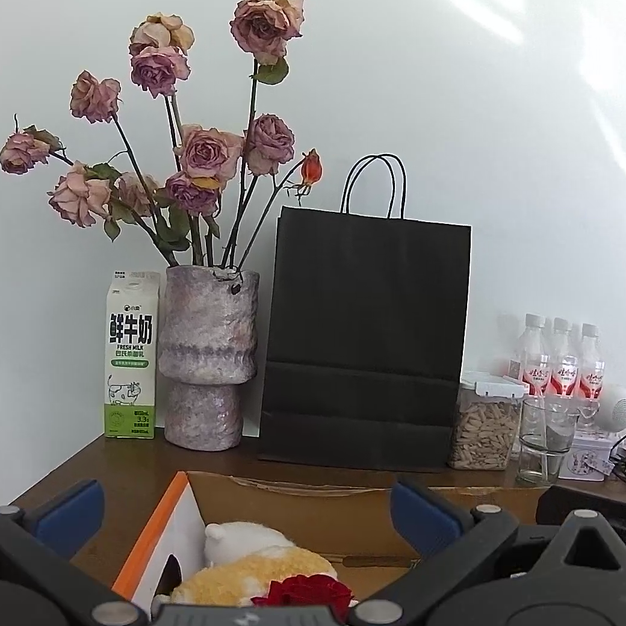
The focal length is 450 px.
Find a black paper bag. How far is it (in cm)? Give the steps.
Location: (367, 323)
Opposite edges: (354, 467), (376, 217)
Size in pixels = sqrt((376 - 354)^2 + (467 - 217)^2) = 251 px
Actual size: about 32.1 cm
Depth = focal length * actual size / size in pixels = 450 * 32.1 / 251 = 57.5 cm
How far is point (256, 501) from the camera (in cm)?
33.4
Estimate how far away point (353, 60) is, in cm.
57.9
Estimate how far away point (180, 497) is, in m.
0.305
